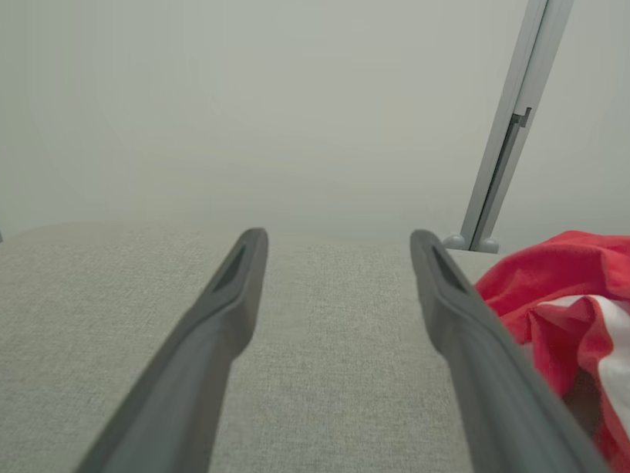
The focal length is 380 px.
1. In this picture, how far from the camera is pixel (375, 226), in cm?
75.4 centimeters
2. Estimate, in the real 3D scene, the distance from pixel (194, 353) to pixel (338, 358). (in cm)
22.5 centimeters
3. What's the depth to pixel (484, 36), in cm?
56.6 centimeters
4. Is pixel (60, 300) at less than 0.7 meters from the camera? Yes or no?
Yes
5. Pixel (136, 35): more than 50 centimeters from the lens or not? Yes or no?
Yes
